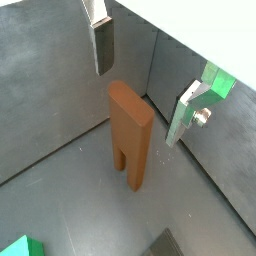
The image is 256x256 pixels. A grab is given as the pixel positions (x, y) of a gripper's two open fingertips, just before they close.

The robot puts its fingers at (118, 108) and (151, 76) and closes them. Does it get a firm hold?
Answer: No

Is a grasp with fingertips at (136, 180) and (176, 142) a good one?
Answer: No

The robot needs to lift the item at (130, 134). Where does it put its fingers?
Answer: [[95, 123], [163, 125]]

